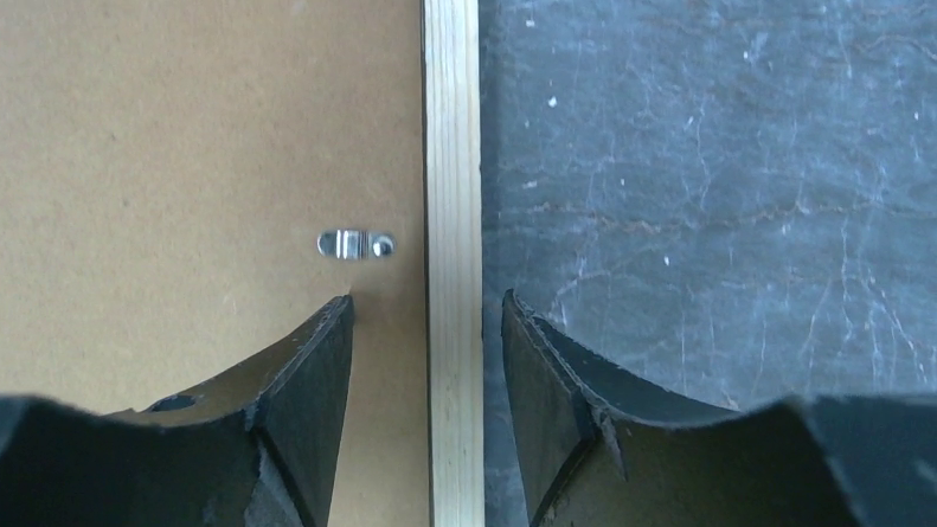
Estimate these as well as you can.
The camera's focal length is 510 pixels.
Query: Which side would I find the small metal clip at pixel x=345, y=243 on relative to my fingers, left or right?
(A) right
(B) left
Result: (B) left
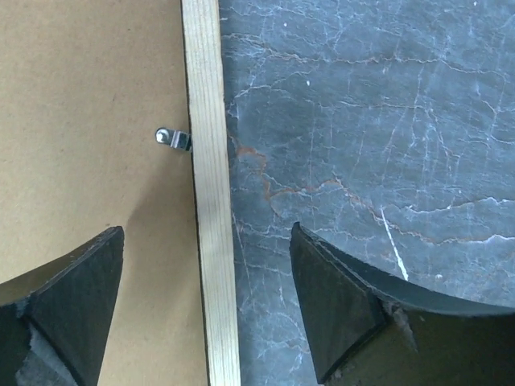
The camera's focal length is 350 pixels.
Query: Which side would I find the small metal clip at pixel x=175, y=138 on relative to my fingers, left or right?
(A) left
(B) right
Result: (A) left
